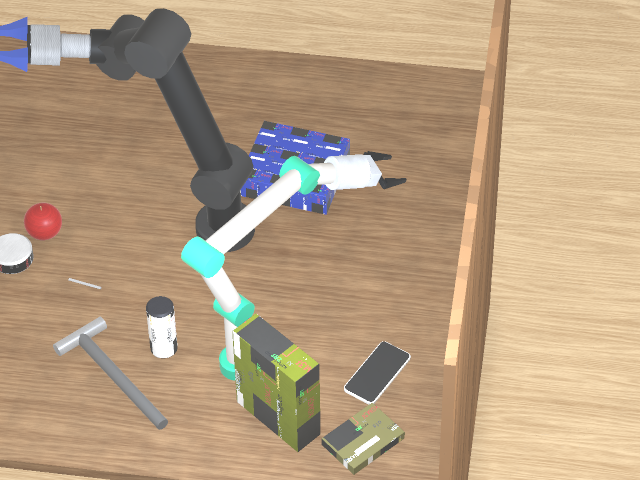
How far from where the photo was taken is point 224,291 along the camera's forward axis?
4.212 meters

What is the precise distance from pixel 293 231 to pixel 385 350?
1.196 feet

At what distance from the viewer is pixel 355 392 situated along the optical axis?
4398 millimetres

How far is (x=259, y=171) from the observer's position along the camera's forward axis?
471.2 centimetres

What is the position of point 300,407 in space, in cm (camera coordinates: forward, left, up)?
(422.2, 3.6, -30.8)

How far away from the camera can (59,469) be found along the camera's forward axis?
4315 millimetres

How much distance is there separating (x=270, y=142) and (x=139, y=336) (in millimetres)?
533

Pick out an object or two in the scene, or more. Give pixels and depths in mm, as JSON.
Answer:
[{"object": "hammer", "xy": [109, 368], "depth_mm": 4423}, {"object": "phone", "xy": [377, 372], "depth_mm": 4429}]

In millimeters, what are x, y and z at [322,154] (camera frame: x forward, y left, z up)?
(4741, -5, 176)

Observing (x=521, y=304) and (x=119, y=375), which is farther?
(x=521, y=304)

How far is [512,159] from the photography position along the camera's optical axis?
589.9 centimetres

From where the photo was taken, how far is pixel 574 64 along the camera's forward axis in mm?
6122

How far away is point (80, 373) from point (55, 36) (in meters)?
0.679

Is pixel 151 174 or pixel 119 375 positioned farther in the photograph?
pixel 151 174

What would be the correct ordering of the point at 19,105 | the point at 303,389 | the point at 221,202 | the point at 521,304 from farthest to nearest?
1. the point at 521,304
2. the point at 19,105
3. the point at 221,202
4. the point at 303,389

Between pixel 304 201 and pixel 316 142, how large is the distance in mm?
143

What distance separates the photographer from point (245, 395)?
4350 mm

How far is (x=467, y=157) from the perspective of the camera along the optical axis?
480.8 cm
